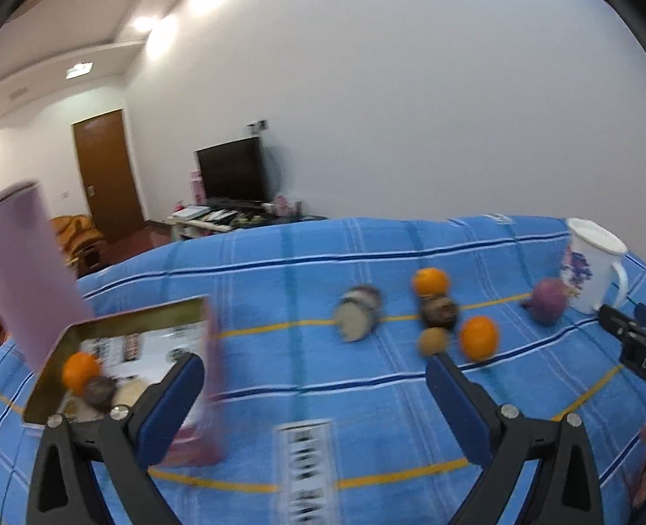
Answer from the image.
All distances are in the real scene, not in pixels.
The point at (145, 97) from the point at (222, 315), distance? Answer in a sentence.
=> The estimated distance from the point at (222, 315) to the point at (145, 97) is 146.5 inches.
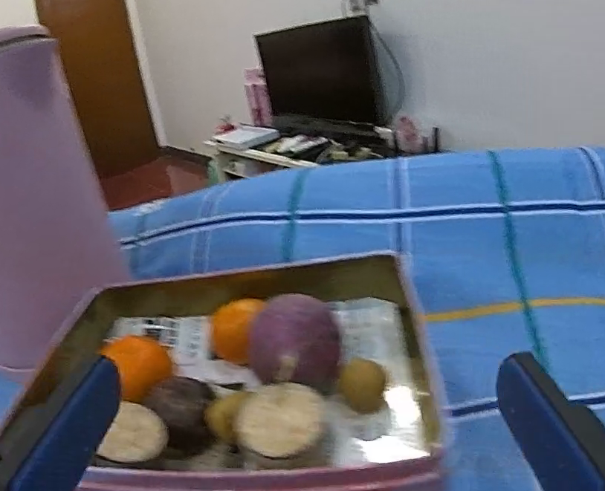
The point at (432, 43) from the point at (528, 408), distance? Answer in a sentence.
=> The estimated distance from the point at (528, 408) to the point at (432, 43) is 65.3 inches.
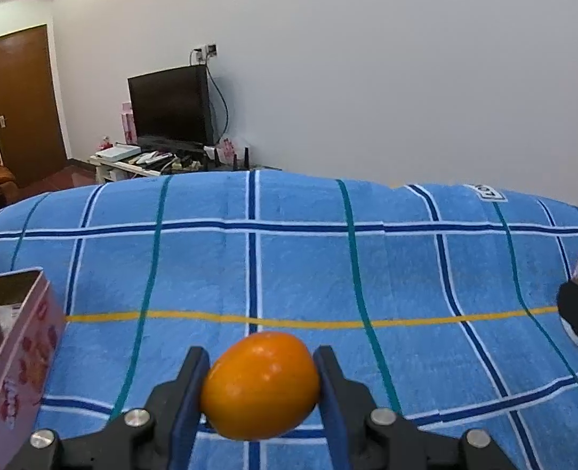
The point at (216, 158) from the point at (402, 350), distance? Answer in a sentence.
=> The estimated distance from the point at (402, 350) to the point at (216, 158) is 57.2 inches.
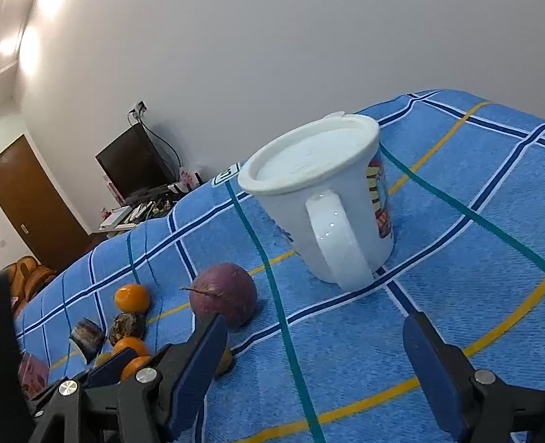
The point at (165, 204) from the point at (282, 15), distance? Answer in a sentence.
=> The estimated distance from the point at (282, 15) to the point at (165, 204) is 46.9 inches.
